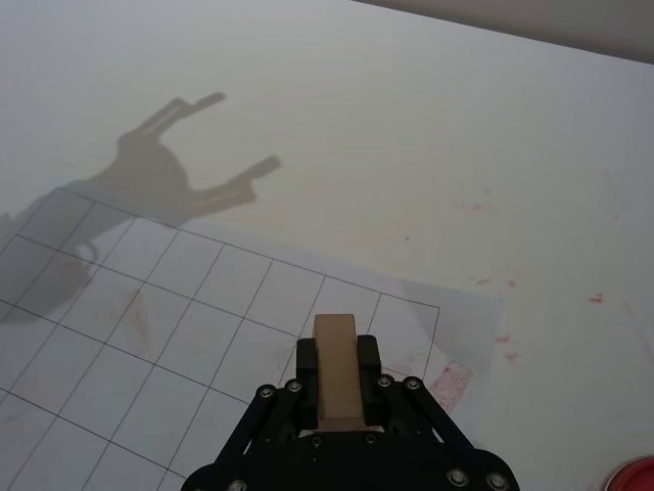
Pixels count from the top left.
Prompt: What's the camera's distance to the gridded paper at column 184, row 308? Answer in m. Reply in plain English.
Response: It's 0.224 meters away.

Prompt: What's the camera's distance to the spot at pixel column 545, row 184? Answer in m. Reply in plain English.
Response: It's 0.249 meters away.

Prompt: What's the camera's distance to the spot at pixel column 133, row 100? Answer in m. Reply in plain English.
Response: It's 0.311 meters away.

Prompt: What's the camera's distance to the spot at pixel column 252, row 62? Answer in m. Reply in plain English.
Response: It's 0.319 meters away.

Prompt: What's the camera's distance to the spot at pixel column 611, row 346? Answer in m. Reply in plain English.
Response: It's 0.201 meters away.

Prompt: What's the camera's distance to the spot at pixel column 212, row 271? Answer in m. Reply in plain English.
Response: It's 0.235 meters away.

